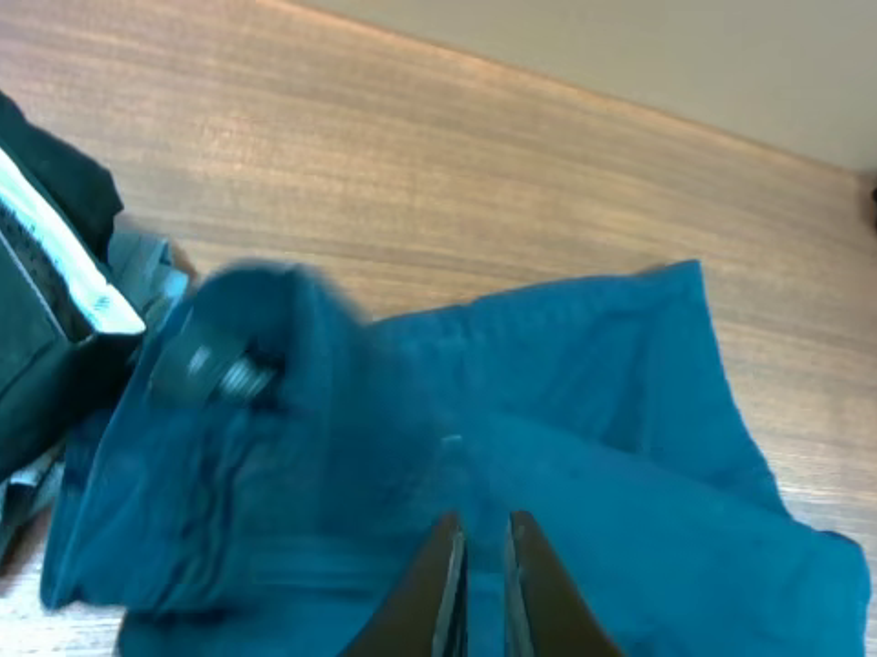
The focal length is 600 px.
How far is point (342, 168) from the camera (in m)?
0.45
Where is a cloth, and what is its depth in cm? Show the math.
Position in the image: (536, 400)
Edges: (66, 459), (762, 459)
Size in the image = 762 - 66 = 696 px
True size ≈ 45.9 cm
Depth = focal length × true size / size in the image = 600 × 45.9 / 696 = 39.6 cm
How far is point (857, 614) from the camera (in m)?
0.43
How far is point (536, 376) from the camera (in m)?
0.43
